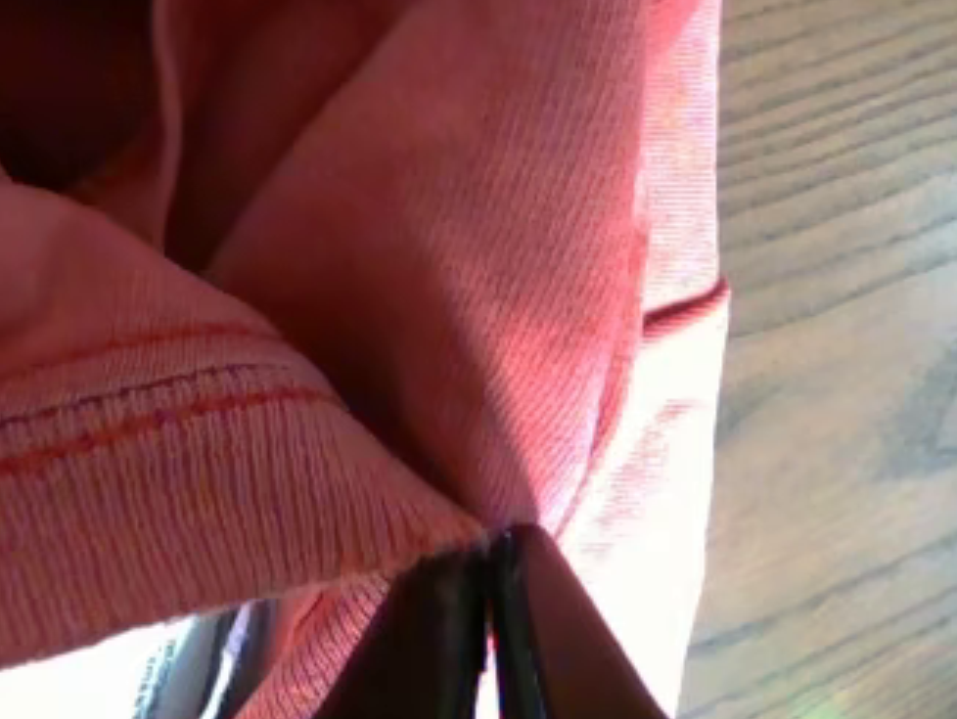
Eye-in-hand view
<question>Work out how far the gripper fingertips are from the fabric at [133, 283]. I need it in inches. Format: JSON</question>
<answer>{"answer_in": 1.8}</answer>
